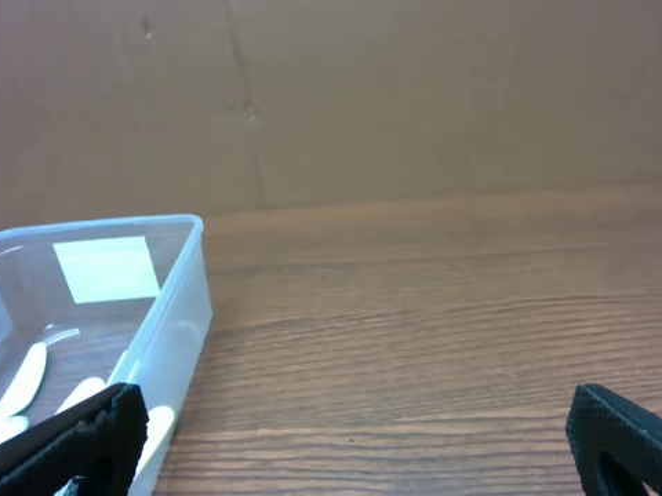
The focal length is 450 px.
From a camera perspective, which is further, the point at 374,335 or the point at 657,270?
the point at 657,270

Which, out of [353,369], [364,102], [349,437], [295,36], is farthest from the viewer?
[364,102]

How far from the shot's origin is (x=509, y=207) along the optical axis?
0.571m

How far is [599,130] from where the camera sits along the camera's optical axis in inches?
22.58

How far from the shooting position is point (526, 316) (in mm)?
382

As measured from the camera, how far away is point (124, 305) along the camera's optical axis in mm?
424

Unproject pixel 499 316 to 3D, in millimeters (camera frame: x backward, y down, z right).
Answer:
(-386, 60, 148)

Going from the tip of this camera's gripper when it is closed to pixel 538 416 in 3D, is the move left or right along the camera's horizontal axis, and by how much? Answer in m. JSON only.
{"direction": "right", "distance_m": 0.134}

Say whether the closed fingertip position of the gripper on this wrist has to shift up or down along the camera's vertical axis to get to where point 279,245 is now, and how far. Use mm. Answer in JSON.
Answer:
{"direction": "up", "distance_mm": 37}

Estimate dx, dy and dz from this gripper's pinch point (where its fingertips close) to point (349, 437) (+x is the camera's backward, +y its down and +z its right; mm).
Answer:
(-199, 90, 9)

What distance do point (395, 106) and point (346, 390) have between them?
37.5cm

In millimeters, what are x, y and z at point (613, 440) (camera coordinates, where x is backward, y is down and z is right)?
(-77, 34, 50)

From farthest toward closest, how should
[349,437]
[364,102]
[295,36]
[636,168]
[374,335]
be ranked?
[636,168]
[364,102]
[295,36]
[374,335]
[349,437]

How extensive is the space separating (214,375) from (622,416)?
1.064 ft

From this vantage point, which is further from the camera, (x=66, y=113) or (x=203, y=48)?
(x=66, y=113)

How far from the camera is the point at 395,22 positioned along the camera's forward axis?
51.6cm

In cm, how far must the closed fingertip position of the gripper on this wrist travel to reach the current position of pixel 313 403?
24.0

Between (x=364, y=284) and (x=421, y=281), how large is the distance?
0.185 ft

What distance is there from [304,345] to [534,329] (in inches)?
7.59

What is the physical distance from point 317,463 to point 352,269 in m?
0.227

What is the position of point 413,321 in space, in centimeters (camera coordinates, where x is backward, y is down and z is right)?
(-39.0, 6.5, 7.2)

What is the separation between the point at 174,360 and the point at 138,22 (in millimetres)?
409

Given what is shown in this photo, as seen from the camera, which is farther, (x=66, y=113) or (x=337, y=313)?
(x=66, y=113)

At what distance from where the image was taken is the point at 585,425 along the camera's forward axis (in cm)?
8.7

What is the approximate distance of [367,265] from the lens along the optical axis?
1.576 feet

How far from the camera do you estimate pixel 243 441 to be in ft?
0.983

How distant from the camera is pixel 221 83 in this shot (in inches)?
21.81
